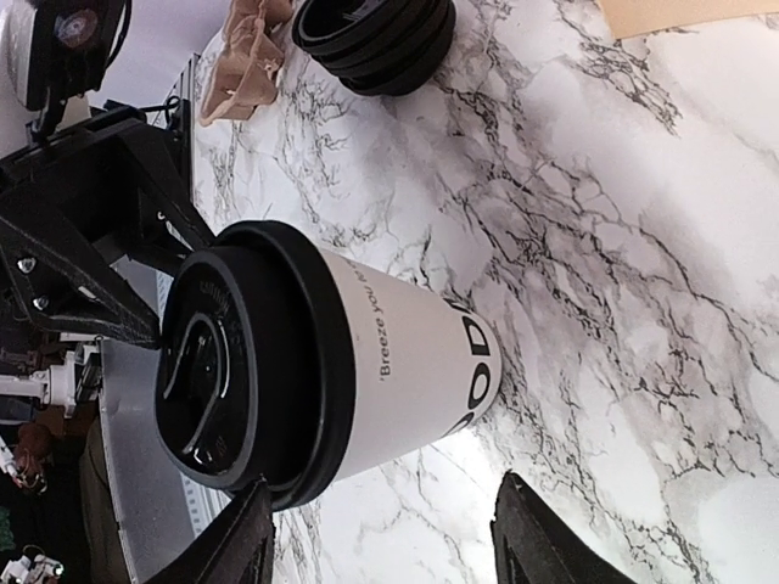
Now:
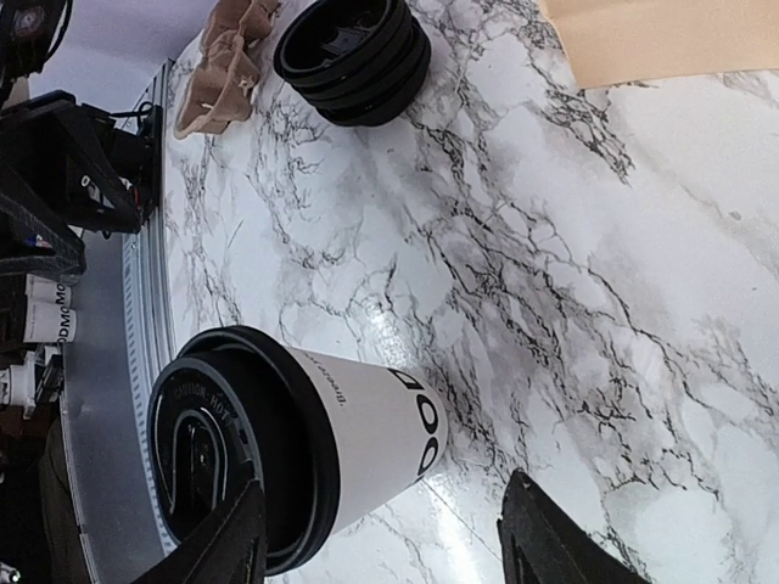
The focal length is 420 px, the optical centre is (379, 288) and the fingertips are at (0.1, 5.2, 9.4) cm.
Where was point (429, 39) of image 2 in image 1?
[452, 2]
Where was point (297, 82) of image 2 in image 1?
[316, 50]
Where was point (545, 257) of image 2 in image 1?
[592, 218]
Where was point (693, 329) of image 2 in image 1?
[758, 292]
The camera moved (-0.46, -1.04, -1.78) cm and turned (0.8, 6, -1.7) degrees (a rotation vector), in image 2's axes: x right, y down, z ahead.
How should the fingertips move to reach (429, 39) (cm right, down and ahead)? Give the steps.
Same point in image 1: (452, 2)
Lens distortion: too large to triangulate
Depth by eye ≈ 23.2 cm
Right of the camera ≈ 3.1 cm
Down from the camera ≈ -15.7 cm
From the fingertips = (right, down, depth) − fingertips = (3.1, -15.7, 23.2) − (0.1, 5.2, 9.4) = (3.0, -20.9, 13.8) cm
If I closed now, would that point be between the fingertips? no
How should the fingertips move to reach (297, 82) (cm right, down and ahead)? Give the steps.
Same point in image 1: (316, 50)
Lens distortion: too large to triangulate
Depth by eye ≈ 22.0 cm
Right of the camera ≈ -4.7 cm
Down from the camera ≈ -12.0 cm
From the fingertips = (right, down, depth) − fingertips = (-4.7, -12.0, 22.0) − (0.1, 5.2, 9.4) = (-4.8, -17.2, 12.6) cm
If I closed now, would that point be between the fingertips? no
